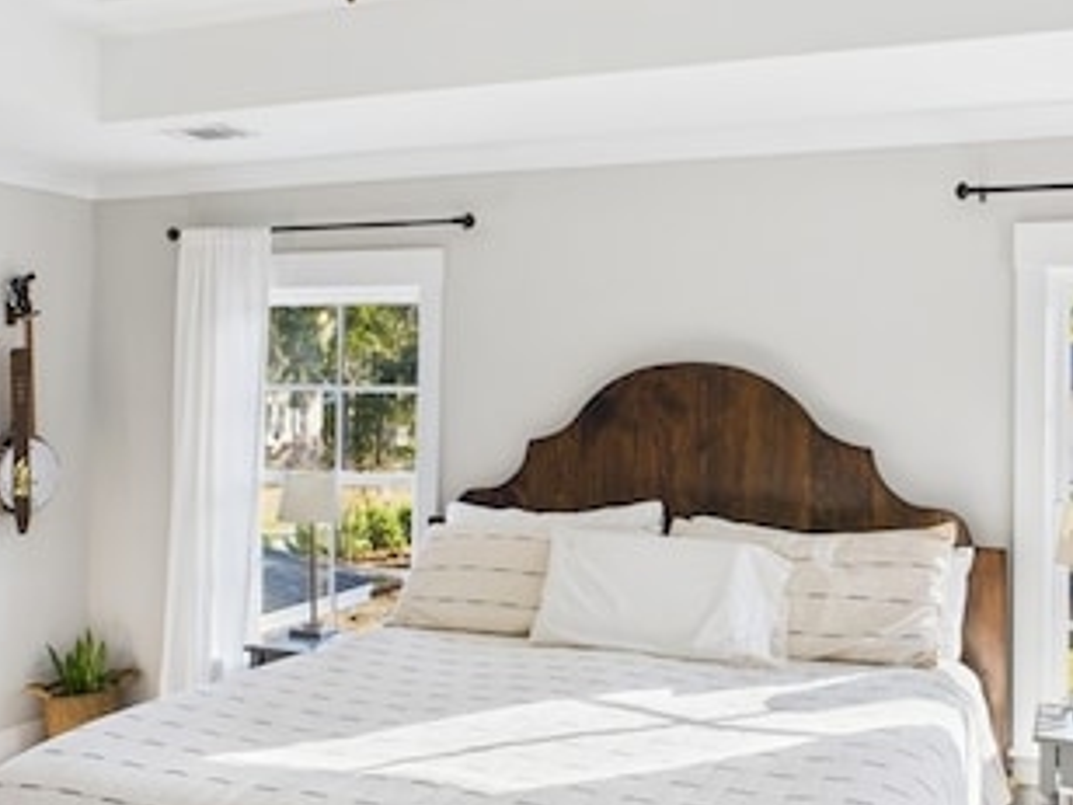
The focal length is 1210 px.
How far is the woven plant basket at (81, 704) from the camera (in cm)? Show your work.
Edges: (30, 692), (133, 678)
Real size ≈ 40.2 cm
Apparent size = √((133 − 30)² + (692 − 678)²) = 104 px
Distance from the camera = focal length × real size / apparent size = 1210 × 40.2 / 104 = 467.7 cm
